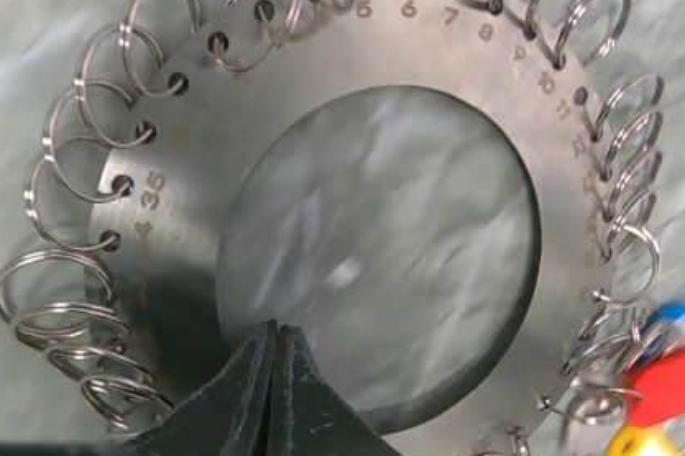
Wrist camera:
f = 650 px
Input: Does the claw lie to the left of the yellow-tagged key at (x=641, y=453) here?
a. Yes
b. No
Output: a
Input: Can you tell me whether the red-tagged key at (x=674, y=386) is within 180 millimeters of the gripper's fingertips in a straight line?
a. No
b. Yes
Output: b
